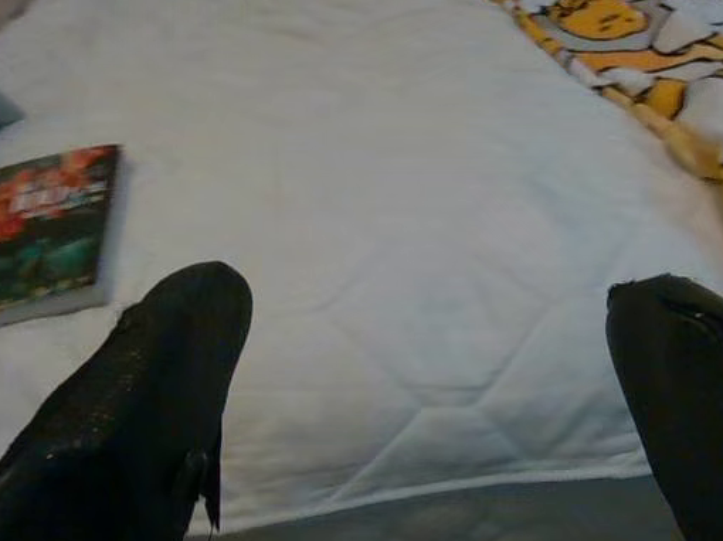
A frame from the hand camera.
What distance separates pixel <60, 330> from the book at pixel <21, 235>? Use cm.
10 cm.
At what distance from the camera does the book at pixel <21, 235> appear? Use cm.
45 cm.
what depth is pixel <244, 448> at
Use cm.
37 cm.
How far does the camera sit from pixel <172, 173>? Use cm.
53 cm.
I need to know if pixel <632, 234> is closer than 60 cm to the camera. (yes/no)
Yes.
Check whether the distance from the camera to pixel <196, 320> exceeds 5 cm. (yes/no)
Yes.
